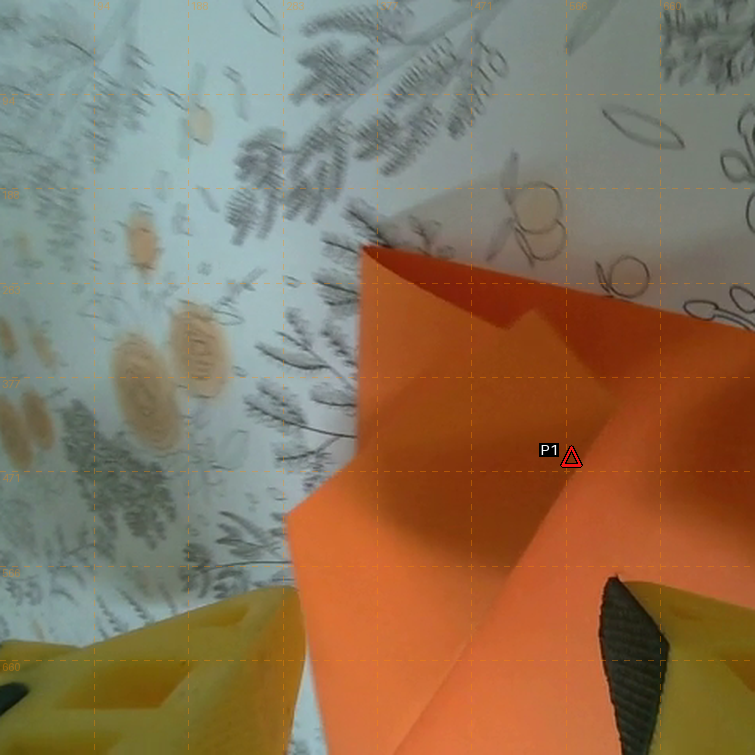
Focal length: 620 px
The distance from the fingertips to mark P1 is 3.1 centimeters.
